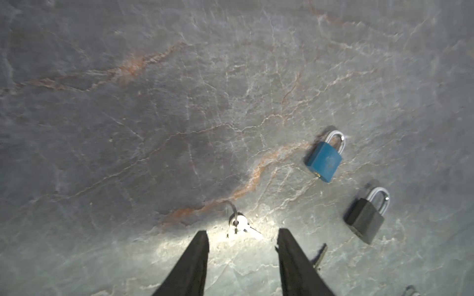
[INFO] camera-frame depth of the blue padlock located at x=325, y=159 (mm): 141
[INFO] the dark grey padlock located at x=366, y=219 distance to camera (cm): 15
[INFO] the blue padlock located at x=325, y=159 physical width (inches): 1
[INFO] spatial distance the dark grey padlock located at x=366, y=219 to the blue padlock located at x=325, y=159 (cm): 7
